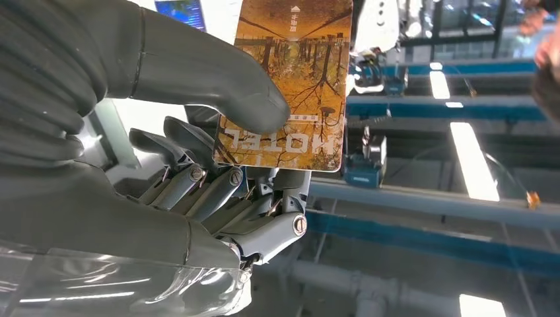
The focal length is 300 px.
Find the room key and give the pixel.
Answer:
(290, 85)

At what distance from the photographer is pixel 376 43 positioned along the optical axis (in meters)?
2.114
